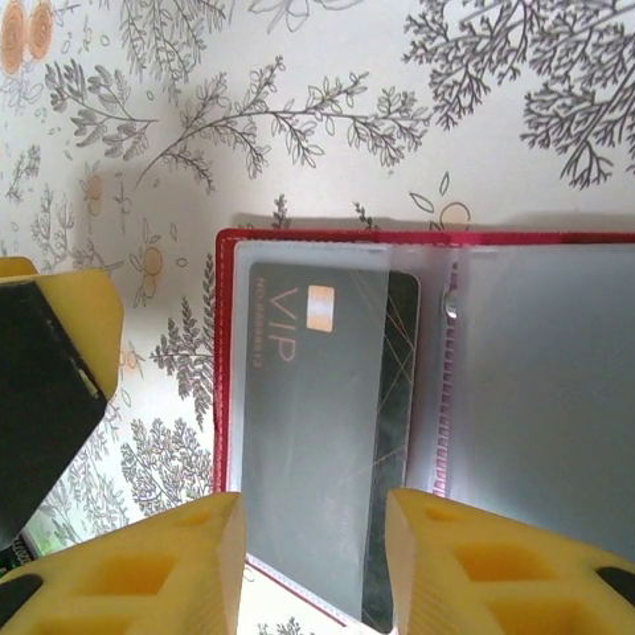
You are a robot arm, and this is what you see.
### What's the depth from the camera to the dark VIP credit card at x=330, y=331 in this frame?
0.137m

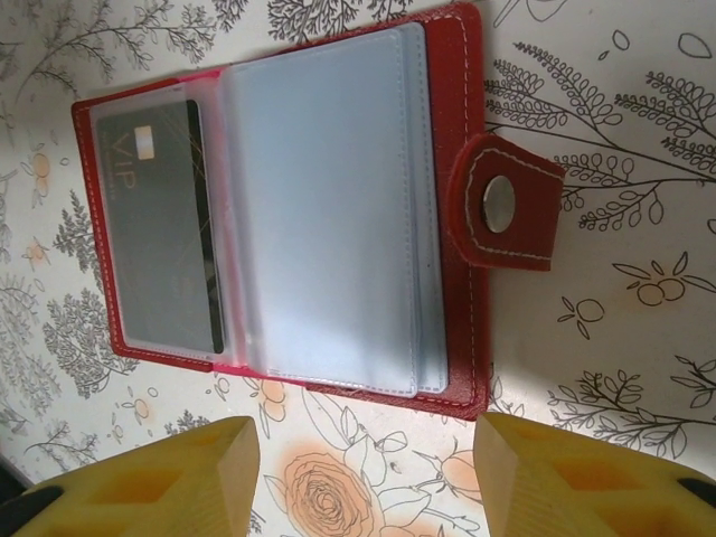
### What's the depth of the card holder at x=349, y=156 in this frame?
0.125m

